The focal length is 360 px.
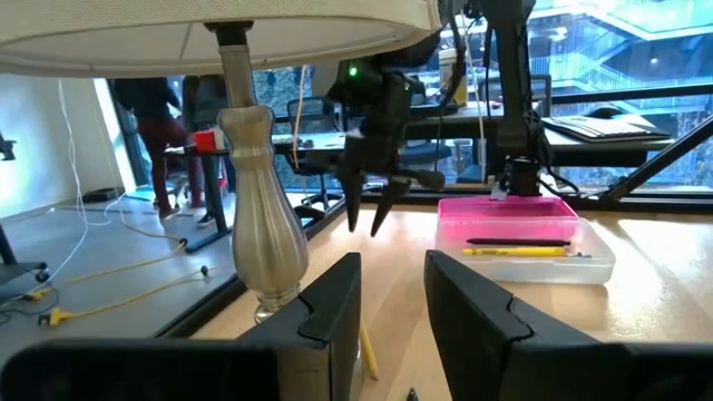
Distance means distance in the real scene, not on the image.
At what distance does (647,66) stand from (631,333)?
3.460m

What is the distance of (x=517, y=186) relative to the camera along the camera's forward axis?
0.660 meters

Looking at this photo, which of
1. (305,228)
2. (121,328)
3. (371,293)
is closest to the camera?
(371,293)

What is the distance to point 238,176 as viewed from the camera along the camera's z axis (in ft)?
0.879

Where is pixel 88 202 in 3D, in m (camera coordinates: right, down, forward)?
(-3.307, -0.026, 4.347)

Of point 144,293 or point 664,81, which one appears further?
point 664,81

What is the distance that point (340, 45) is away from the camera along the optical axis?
0.305 meters

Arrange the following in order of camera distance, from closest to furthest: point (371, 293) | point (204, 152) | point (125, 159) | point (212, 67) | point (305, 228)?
point (212, 67) < point (371, 293) < point (305, 228) < point (204, 152) < point (125, 159)

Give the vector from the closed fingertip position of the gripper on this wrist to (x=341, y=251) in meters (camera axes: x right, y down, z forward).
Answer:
(-0.041, 0.059, 0.490)

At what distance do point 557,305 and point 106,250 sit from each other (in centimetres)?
340.0

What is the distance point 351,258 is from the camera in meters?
0.095

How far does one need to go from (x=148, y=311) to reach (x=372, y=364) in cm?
209.1

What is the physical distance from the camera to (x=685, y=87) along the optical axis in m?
2.766

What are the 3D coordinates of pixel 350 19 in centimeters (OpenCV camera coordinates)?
(-0.4, -8.2, 16.0)

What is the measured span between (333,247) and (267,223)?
0.350m

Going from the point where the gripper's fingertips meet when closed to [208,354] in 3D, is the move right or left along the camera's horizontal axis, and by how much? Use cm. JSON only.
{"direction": "left", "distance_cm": 2.5}

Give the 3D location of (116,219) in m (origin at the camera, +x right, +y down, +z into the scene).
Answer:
(-2.474, 0.160, 3.630)

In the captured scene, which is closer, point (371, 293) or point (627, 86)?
point (371, 293)

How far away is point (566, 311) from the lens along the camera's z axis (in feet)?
1.281

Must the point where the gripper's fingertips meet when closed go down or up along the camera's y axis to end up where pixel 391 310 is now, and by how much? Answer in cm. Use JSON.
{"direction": "down", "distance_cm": 10.9}

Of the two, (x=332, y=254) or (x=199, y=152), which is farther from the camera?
(x=199, y=152)

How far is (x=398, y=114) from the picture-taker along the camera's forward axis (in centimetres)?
44.0

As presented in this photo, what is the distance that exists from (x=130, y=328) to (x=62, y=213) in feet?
10.063

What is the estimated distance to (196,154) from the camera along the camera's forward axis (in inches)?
97.58

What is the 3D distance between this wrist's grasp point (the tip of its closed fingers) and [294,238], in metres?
0.185

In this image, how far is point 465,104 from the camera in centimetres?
124.6

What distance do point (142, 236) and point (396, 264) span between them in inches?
127.69
